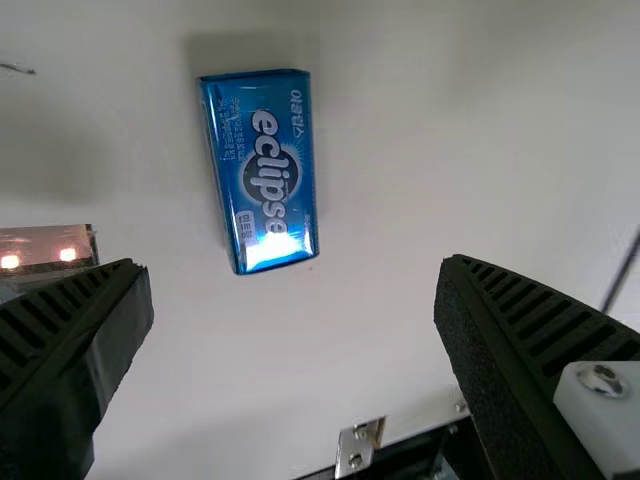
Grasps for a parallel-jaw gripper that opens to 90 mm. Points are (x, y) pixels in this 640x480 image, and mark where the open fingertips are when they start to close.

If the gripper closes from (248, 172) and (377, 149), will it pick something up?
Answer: No

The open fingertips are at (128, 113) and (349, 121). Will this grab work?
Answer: Yes

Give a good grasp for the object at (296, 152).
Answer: [[180, 179], [322, 157]]

